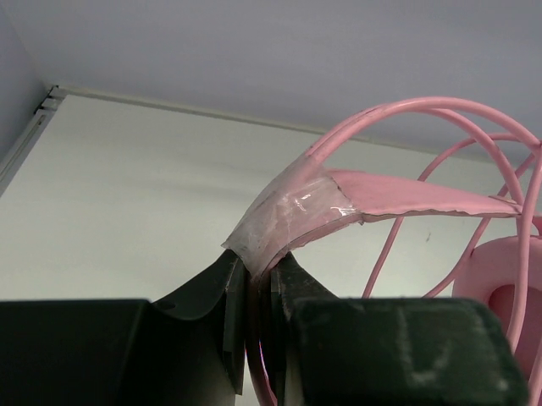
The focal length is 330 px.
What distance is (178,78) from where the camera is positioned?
0.56 metres

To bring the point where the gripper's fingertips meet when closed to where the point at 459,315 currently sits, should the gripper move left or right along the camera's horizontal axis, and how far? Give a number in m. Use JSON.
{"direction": "right", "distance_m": 0.024}

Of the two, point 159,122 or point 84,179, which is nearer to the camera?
point 84,179

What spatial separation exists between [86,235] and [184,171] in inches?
6.67

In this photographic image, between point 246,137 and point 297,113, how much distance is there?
4.02 inches

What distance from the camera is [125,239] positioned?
18.14 inches

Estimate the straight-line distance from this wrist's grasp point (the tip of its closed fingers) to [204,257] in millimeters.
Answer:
330

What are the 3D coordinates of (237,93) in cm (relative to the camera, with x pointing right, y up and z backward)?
(-6.2, 19.8, -57.4)

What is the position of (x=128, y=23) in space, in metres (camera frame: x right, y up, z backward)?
(-0.214, 0.273, -0.485)

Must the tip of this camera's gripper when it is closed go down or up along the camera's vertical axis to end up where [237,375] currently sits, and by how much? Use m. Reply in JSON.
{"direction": "down", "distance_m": 0.035}

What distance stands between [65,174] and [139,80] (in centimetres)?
20.2

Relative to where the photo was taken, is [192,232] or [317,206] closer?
[317,206]

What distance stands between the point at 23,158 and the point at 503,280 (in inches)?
24.80

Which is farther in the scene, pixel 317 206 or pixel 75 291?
pixel 75 291

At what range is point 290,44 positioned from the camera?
490mm

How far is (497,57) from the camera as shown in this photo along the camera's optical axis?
1.564 ft

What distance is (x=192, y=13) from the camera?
1.526 feet

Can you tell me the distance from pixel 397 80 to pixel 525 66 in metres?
0.18

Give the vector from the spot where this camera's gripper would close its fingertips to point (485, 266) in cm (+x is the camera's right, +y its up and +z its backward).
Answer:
(13.3, -1.9, -4.7)

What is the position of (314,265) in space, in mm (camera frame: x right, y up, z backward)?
(59, -83, -478)

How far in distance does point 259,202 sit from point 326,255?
0.38m

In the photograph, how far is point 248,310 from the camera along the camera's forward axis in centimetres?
11.0

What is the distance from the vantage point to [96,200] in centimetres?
48.6

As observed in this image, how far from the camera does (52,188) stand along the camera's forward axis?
1.599 feet

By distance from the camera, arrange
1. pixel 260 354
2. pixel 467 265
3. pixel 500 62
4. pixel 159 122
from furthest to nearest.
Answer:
1. pixel 159 122
2. pixel 500 62
3. pixel 467 265
4. pixel 260 354

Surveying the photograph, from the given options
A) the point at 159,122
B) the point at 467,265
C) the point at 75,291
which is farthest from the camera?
the point at 159,122

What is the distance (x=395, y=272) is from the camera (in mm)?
488
